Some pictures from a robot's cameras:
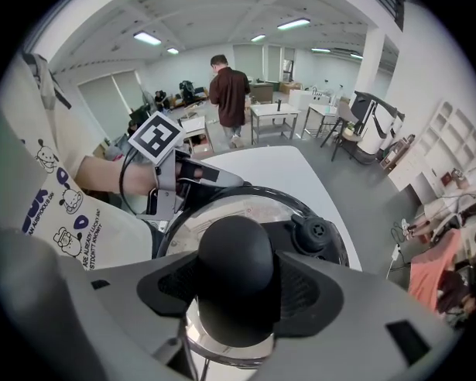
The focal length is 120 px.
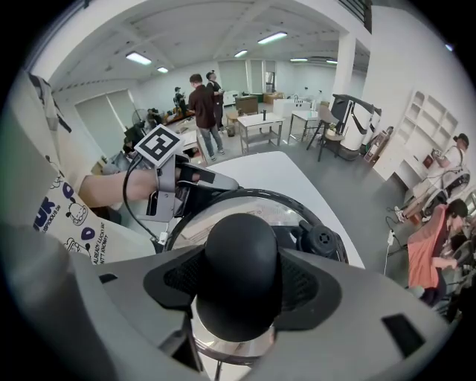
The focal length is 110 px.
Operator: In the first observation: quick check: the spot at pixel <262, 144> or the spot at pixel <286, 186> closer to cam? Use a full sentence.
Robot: Of the spot at pixel <262, 144> and the spot at pixel <286, 186>, the shallower in depth is the spot at pixel <286, 186>.
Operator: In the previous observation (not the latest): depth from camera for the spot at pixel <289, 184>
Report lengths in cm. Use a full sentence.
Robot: The spot at pixel <289, 184> is at a depth of 44.4 centimeters.
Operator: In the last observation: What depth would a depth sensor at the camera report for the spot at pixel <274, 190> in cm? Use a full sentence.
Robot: Measured from the camera, the spot at pixel <274, 190> is 45.8 centimeters away.
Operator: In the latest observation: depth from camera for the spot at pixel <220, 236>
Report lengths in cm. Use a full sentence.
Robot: Measured from the camera, the spot at pixel <220, 236> is 8.5 centimeters away.
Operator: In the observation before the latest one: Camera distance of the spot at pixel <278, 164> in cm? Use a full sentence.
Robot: Seen from the camera, the spot at pixel <278, 164> lies at a depth of 51.6 centimeters.
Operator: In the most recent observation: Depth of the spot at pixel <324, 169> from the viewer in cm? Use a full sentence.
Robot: The z-distance from the camera to the spot at pixel <324, 169> is 156.1 centimeters.
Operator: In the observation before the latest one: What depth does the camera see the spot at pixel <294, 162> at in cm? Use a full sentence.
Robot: Along the camera's viewing axis, the spot at pixel <294, 162> is 51.1 centimeters out.
